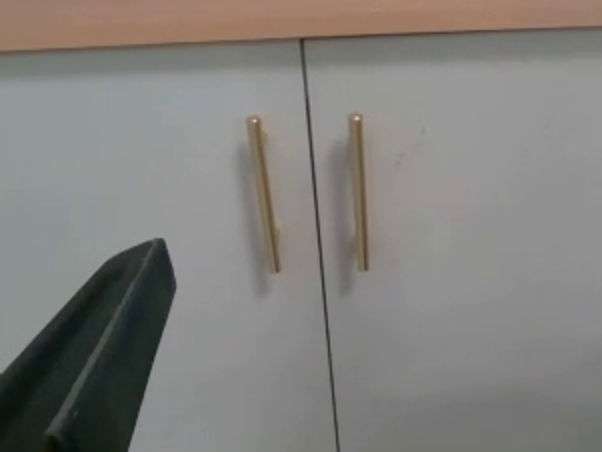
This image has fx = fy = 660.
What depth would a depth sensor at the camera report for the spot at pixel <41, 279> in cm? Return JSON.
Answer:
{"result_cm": 65.3}
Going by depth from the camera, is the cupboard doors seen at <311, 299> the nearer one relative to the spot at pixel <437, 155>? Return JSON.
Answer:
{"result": false}
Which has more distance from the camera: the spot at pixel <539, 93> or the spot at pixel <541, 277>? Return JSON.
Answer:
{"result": "spot at pixel <541, 277>"}
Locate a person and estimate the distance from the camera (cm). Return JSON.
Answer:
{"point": null, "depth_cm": null}
